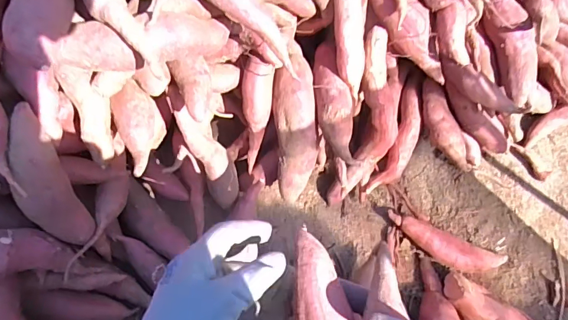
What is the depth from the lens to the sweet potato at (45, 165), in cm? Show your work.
Edge pixels: (14, 107), (86, 242)
Real size parallel to the image plane: about 14.6 cm
Size in the image = sqrt((86 - 14)^2 + (242 - 107)^2) = 153 px
Focal length: about 420 px
Depth = focal length * real size / size in the image = 420 * 14.6 / 153 = 40.1 cm
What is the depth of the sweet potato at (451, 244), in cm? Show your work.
Edge pixels: (387, 211), (506, 262)
Real size parallel to the image plane: about 17.7 cm
Size in the image = sqrt((506 - 387)^2 + (262 - 211)^2) = 129 px
Depth = focal length * real size / size in the image = 420 * 17.7 / 129 = 57.6 cm
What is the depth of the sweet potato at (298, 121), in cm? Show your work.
Edge pixels: (290, 40), (300, 194)
Real size parallel to the image plane: about 18.6 cm
Size in the image = sqrt((300 - 290)^2 + (194 - 40)^2) = 154 px
Depth = focal length * real size / size in the image = 420 * 18.6 / 154 = 50.7 cm
